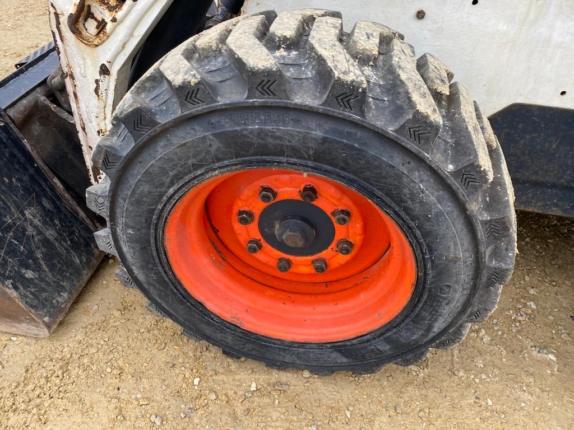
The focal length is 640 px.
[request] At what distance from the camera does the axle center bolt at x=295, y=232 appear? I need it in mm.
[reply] 1165 mm
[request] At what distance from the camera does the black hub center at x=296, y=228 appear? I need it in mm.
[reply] 1167 mm
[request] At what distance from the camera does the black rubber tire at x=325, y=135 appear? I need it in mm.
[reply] 963 mm
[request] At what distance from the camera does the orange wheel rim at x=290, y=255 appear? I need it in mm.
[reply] 1257 mm
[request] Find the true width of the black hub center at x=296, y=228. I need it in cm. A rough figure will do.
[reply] 14 cm
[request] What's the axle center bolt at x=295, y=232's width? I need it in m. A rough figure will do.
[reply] 0.07 m
